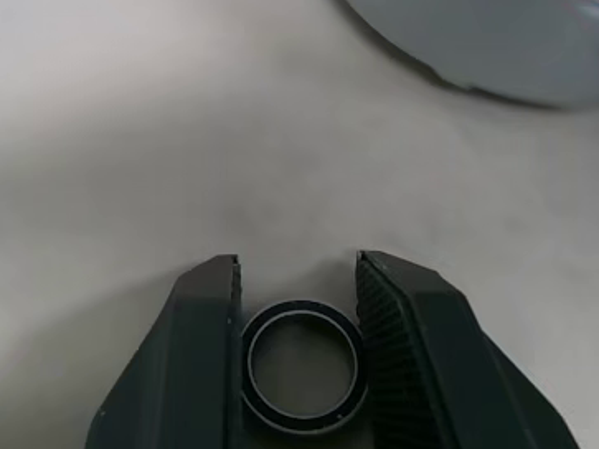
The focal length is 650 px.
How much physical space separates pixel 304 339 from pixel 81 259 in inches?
1.49

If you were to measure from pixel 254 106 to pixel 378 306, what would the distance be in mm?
48

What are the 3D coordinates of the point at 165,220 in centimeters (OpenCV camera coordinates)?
(-2.3, -0.1, 10.8)

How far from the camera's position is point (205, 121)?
11.9 centimetres

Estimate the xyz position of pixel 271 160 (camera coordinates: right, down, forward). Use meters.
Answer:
(-0.005, -0.011, 0.116)

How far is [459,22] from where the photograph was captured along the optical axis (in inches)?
4.50

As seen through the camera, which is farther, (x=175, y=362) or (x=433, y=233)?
(x=433, y=233)

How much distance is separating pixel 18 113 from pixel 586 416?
0.351ft

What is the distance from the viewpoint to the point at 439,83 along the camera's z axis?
128 millimetres

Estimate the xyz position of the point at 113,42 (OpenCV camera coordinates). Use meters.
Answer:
(-0.038, -0.037, 0.127)

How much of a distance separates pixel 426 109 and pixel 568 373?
0.174 feet

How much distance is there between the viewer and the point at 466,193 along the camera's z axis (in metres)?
0.116

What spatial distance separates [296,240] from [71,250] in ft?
0.121

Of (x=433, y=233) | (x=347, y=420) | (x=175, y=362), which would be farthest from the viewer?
(x=433, y=233)

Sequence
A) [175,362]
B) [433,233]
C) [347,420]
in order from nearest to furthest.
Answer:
[175,362]
[347,420]
[433,233]

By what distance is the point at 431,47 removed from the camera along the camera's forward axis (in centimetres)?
12.1

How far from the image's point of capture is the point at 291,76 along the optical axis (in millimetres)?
126

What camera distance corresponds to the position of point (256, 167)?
115mm

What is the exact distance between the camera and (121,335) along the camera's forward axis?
97 millimetres

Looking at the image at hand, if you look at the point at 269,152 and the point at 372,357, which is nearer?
the point at 372,357

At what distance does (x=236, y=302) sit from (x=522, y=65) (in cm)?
6.6

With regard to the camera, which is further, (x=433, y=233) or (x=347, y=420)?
(x=433, y=233)

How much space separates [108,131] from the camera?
0.116m
